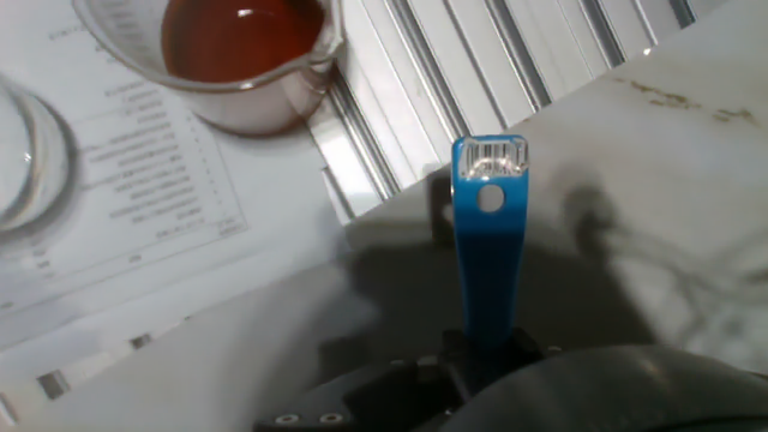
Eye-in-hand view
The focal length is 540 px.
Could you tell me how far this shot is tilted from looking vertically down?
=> around 6°
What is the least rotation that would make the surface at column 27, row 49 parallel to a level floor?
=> around 1°
